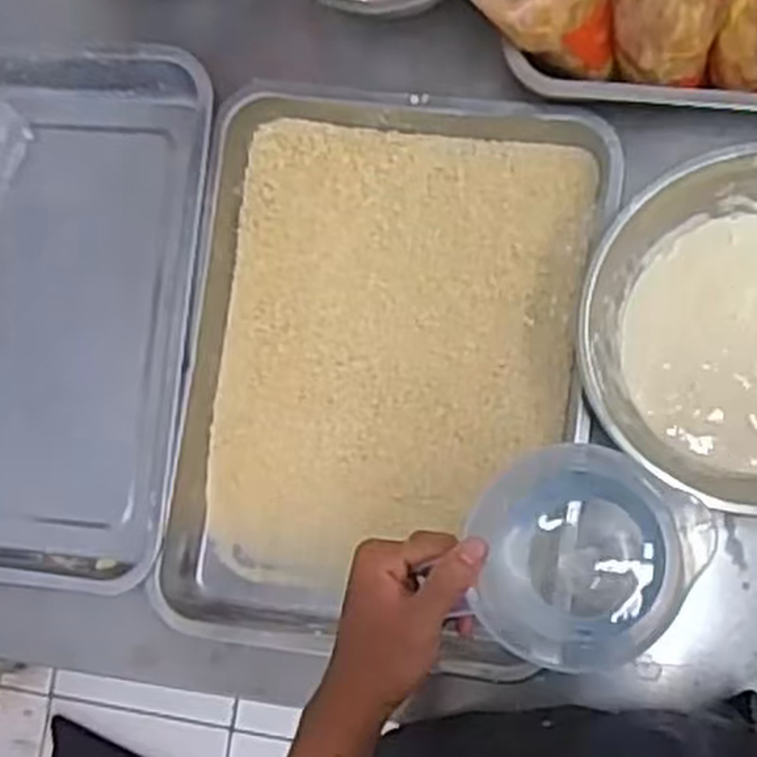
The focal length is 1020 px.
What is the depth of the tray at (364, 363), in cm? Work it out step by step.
Edge pixels: (379, 98), (307, 640)
True size ≈ 38.4 cm
Size in pixels = √((379 - 307)² + (640 - 98)²) = 547 px
Depth = focal length × true size / size in pixels = 1020 × 38.4 / 547 = 71.6 cm
